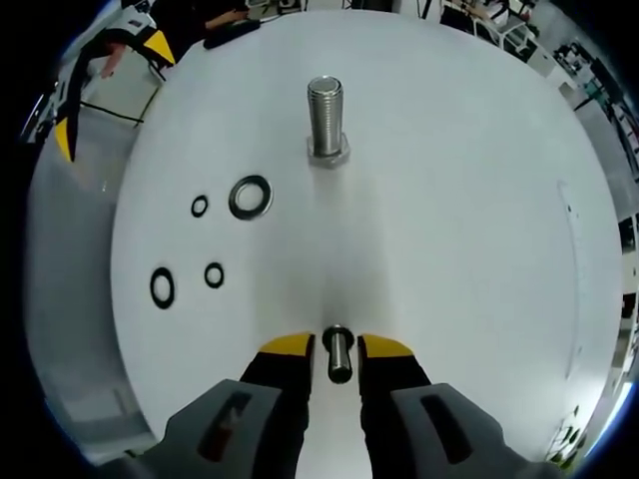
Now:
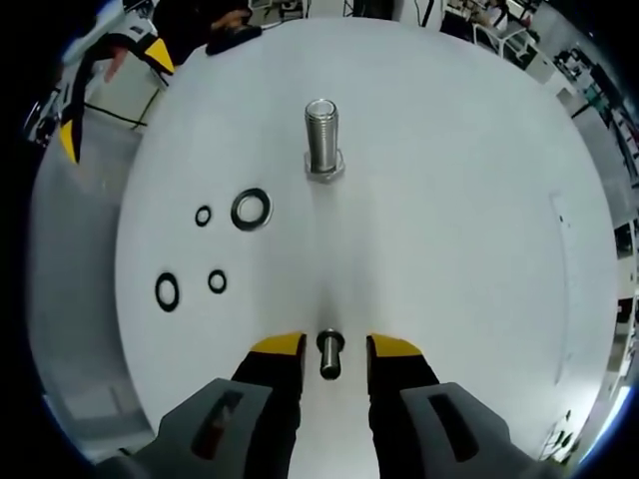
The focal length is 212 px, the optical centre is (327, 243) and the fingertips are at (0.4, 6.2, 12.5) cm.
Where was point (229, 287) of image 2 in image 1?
[226, 281]
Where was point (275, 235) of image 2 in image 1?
[275, 224]
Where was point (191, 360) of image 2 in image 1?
[188, 360]
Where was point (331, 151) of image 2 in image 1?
[336, 133]
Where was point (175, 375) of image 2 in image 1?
[172, 376]
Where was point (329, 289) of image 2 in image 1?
[334, 283]
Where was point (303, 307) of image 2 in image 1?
[305, 303]
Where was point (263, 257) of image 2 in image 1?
[262, 248]
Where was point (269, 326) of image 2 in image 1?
[268, 324]
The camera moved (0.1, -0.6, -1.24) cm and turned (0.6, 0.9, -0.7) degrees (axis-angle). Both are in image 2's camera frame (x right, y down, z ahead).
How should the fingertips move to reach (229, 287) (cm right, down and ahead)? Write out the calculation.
Same point in image 1: (226, 281)
Lens distortion: small
Corrected for the turn = (226, 281) rotated by (-0.6, -0.9, 0.7) degrees = (221, 282)
Disparity in x = 221 - 229 = -8 px, too small to triangulate
Estimated depth ≈ 15.1 cm
Right of the camera ≈ -7.7 cm
Down from the camera ≈ 3.4 cm
Offset = (right, down, depth) - fingertips = (-7.7, 3.4, 15.1) - (0.4, 6.2, 12.5) = (-8.1, -2.8, 2.6) cm
Between the fingers? no
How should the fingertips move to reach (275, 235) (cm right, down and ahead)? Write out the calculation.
Same point in image 1: (275, 224)
Lens distortion: small
Corrected for the turn = (275, 224) rotated by (-0.6, -0.9, 0.7) degrees = (272, 226)
Disparity in y = 226 - 235 = -9 px, too small to triangulate
Estimated depth ≈ 15.8 cm
Right of the camera ≈ -4.0 cm
Down from the camera ≈ -0.7 cm
Offset = (right, down, depth) - fingertips = (-4.0, -0.7, 15.8) - (0.4, 6.2, 12.5) = (-4.4, -6.9, 3.3) cm
Between the fingers? no
